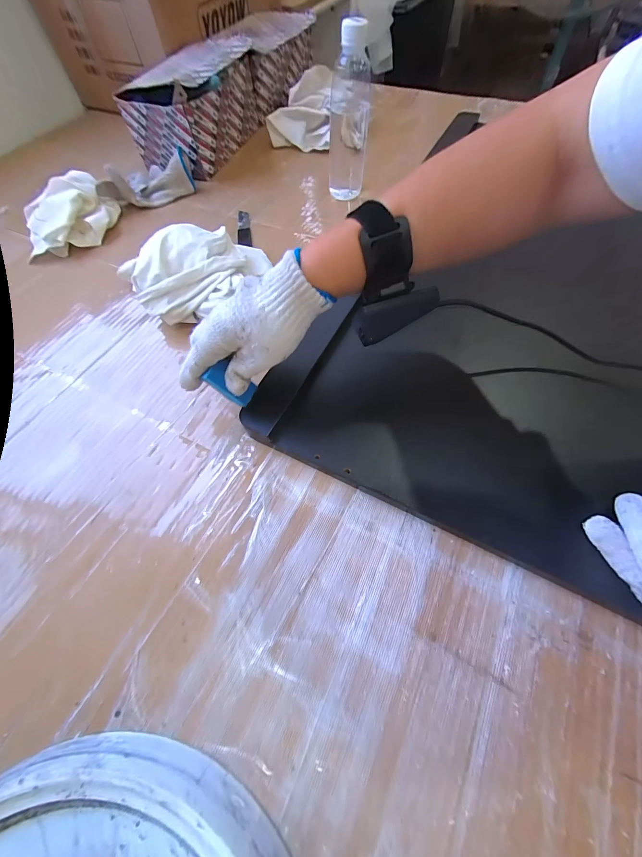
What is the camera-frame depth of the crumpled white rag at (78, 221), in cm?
50.7
